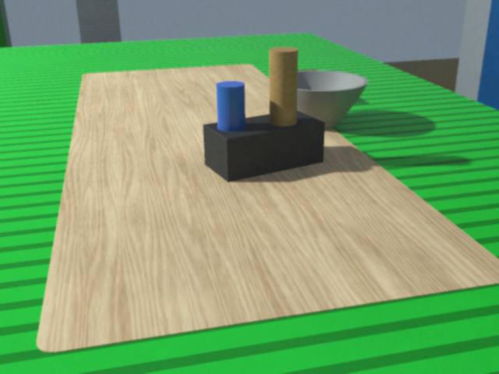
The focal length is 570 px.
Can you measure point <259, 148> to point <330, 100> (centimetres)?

11.5 centimeters

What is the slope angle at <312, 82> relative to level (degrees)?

61°

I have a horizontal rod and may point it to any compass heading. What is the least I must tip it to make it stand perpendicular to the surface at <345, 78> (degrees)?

24°

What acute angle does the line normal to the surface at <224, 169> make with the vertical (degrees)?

90°

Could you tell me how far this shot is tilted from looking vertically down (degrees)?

67°

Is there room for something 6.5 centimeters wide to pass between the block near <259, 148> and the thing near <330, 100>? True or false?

False

